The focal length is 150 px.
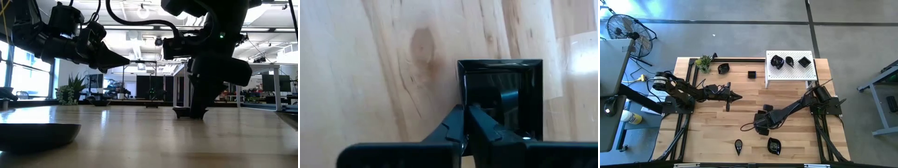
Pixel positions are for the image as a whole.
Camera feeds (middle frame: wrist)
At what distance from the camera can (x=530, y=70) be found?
0.350 feet

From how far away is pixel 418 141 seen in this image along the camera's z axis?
0.347ft

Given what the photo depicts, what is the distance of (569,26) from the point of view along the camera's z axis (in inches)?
4.95

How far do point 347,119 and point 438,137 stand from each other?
7.2cm

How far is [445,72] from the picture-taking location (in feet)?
0.350

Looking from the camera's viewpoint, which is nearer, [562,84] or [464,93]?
[464,93]

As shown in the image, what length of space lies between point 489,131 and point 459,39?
6.8 cm

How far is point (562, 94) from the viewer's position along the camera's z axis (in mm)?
128

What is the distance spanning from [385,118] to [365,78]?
2.9 centimetres

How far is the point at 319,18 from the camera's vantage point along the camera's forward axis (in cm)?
9.0

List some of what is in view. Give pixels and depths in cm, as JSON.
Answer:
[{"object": "square plate", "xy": [505, 94], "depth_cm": 10.9}]

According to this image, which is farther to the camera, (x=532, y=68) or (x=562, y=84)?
(x=562, y=84)

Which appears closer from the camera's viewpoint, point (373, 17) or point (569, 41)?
point (373, 17)

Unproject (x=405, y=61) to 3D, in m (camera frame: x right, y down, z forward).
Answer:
(-0.031, -0.016, 0.101)

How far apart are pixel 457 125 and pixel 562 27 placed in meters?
0.124

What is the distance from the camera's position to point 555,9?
0.122 m

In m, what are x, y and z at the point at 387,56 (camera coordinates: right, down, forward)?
(-0.042, -0.018, 0.099)

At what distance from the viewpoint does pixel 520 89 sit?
110mm
